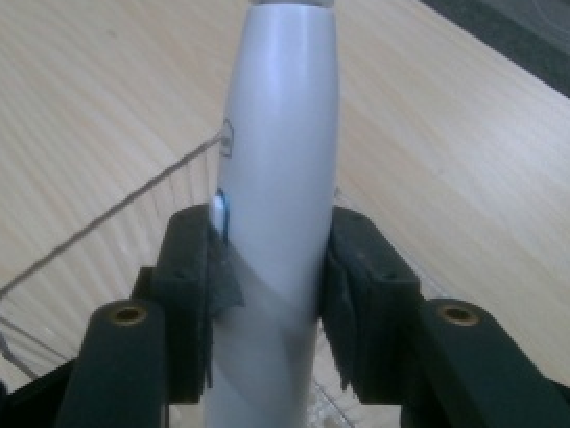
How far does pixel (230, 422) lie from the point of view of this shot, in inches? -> 3.7 inches
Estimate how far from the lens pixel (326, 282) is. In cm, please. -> 9.3 centimetres
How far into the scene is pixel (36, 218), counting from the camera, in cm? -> 22.7 centimetres
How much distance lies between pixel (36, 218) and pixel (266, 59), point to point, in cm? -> 19.5 centimetres
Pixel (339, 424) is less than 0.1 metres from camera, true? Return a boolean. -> False
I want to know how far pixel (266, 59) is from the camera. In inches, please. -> 3.3 inches
